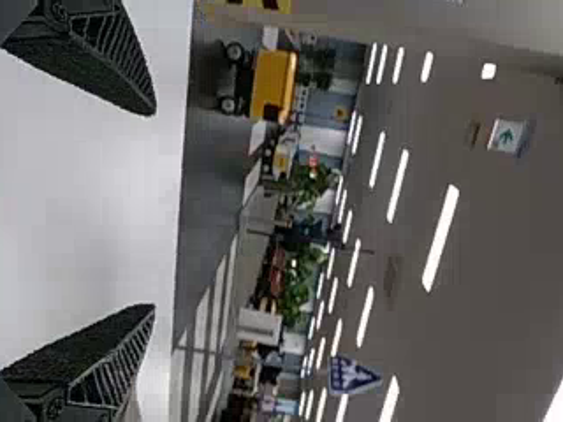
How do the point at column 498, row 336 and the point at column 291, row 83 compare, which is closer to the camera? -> the point at column 498, row 336
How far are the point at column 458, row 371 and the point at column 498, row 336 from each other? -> around 0.75 m
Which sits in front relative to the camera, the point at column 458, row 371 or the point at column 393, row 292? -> the point at column 458, row 371
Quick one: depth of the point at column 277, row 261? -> around 11.65 m
